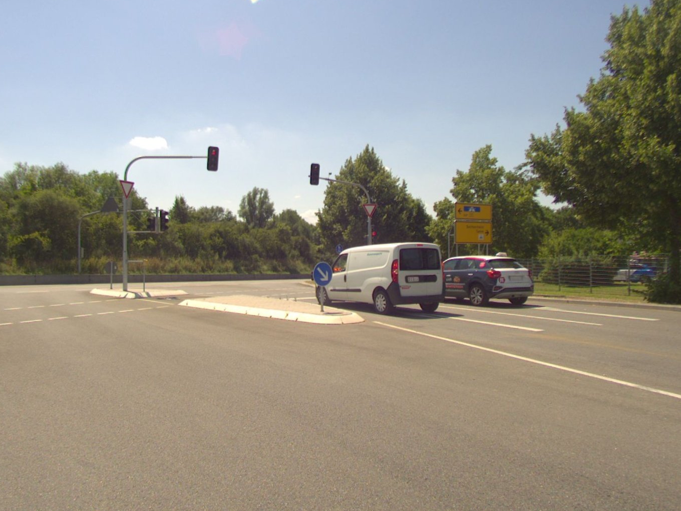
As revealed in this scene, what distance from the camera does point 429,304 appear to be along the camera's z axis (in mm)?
14007

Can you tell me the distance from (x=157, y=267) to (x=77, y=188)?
42.4 ft

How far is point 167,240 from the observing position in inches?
2173

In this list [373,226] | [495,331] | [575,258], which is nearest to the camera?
[495,331]

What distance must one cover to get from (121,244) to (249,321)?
144ft

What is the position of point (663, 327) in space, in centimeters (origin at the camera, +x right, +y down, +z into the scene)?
(604, 132, 1034)

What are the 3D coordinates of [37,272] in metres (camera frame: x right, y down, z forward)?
(-25.01, 1.37, 38.52)

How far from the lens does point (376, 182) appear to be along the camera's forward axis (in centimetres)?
4164

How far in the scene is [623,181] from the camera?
616 inches

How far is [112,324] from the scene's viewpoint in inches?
415

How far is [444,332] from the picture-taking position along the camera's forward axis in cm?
995

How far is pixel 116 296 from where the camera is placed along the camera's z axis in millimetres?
18181

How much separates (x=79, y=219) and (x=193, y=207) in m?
21.7

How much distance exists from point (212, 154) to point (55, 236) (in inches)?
1170

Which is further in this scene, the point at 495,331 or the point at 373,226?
the point at 373,226

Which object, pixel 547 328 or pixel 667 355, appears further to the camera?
pixel 547 328

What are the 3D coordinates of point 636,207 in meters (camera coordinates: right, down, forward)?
(9.93, -1.61, 18.38)

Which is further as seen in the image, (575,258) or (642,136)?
(575,258)

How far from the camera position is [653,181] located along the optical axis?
15.7 metres

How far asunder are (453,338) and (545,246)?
1315 inches

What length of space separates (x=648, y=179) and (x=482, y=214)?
849 centimetres

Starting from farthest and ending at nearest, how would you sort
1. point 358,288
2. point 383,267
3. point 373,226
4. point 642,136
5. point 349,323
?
point 373,226 → point 642,136 → point 358,288 → point 383,267 → point 349,323

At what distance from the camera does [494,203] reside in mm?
24073
